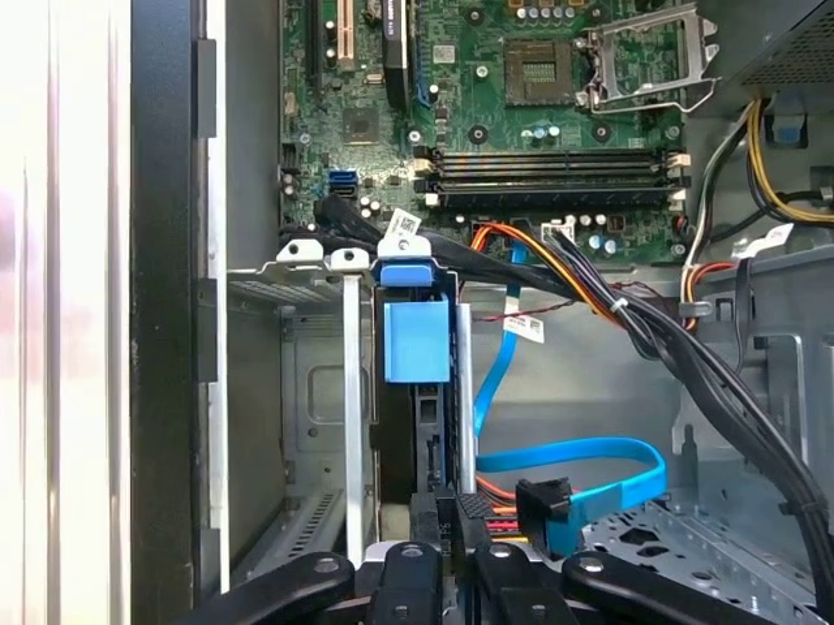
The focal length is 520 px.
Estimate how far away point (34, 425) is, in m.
0.149
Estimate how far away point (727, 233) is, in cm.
31.7
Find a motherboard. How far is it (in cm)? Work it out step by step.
Pixel: (445, 111)
Endpoints: (282, 132), (682, 132)
Apparent size = 682 - 282 = 400 px
Actual size ~ 24.3 cm
Depth = focal length * actual size / apparent size = 520 * 24.3 / 400 = 31.6 cm
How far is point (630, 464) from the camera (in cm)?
32.2
